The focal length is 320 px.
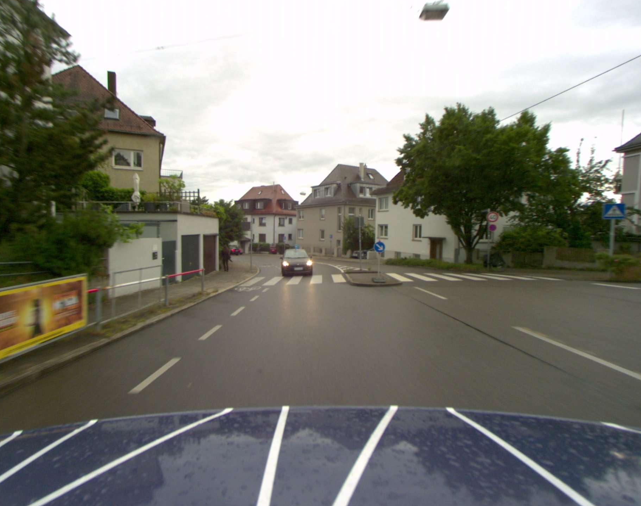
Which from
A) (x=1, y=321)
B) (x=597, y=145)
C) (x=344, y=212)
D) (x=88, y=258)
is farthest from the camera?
(x=344, y=212)

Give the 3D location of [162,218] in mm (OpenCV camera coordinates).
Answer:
(-6672, -1432, 12697)

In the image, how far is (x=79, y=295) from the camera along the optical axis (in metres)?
4.84

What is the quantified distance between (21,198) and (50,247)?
161 centimetres

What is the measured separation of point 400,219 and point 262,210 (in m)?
31.1

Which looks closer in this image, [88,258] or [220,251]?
[88,258]

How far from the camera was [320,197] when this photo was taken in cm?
4775

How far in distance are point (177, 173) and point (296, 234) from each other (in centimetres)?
4053

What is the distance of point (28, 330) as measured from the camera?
3.96m

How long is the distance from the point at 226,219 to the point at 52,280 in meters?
13.7

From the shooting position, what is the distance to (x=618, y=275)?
13.5 m

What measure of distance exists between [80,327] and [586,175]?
27588 mm

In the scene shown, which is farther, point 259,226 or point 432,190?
point 259,226

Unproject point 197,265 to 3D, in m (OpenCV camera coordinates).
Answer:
(-6.12, 0.60, 15.16)

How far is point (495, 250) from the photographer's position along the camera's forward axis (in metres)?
25.3

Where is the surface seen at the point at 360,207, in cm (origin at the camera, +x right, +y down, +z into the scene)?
(516, -629, 4471)

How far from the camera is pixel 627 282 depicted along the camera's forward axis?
43.1 ft

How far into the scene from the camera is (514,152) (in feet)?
58.3

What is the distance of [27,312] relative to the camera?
3.93 meters

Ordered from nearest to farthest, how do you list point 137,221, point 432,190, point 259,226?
point 137,221
point 432,190
point 259,226

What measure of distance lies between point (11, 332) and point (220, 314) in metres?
4.55

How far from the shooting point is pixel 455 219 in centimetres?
2144

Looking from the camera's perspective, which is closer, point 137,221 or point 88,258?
point 88,258
